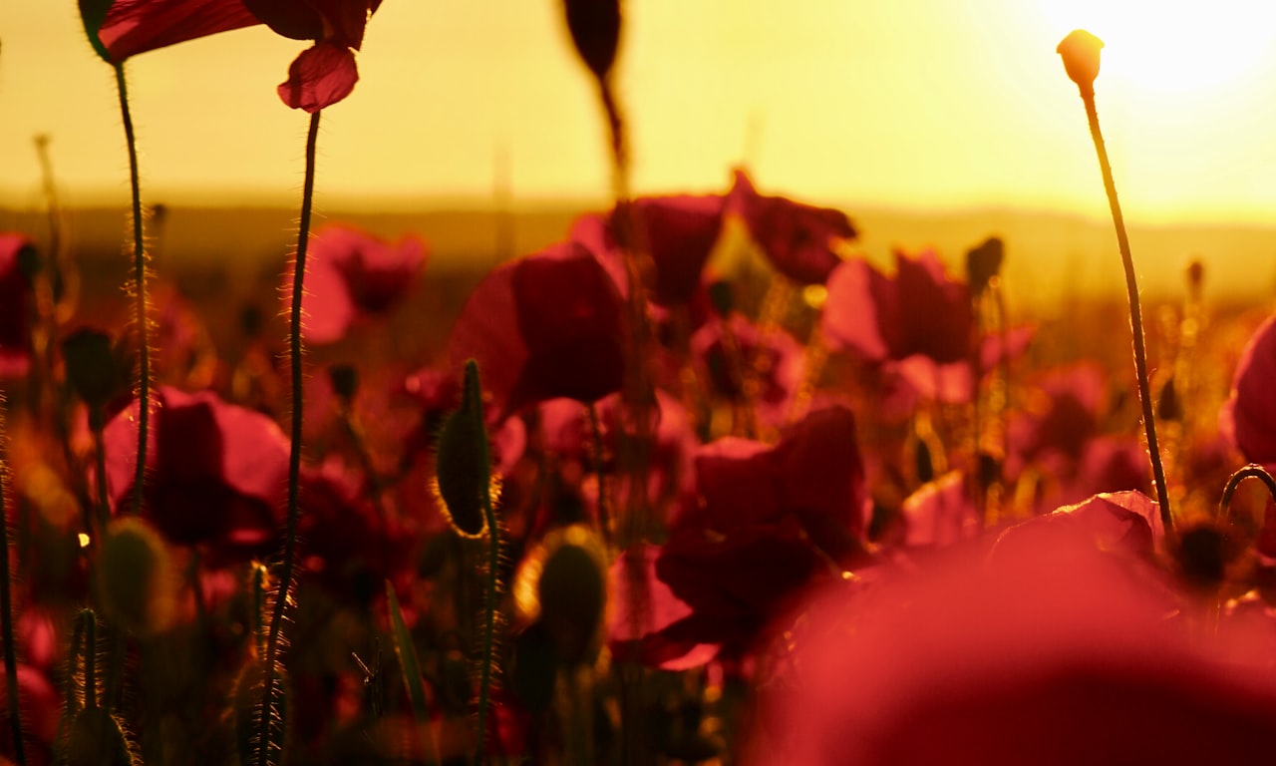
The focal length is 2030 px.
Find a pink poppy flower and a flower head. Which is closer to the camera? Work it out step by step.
Pink poppy flower: at (203, 471), depth: about 54.1 cm
Flower head: at (355, 278), depth: about 87.8 cm
Comparison: 54.1 < 87.8
Closer to the camera: pink poppy flower
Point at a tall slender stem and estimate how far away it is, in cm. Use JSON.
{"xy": [138, 300], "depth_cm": 42.1}
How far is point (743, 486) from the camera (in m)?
0.470
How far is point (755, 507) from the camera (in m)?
0.469
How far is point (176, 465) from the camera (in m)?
0.539
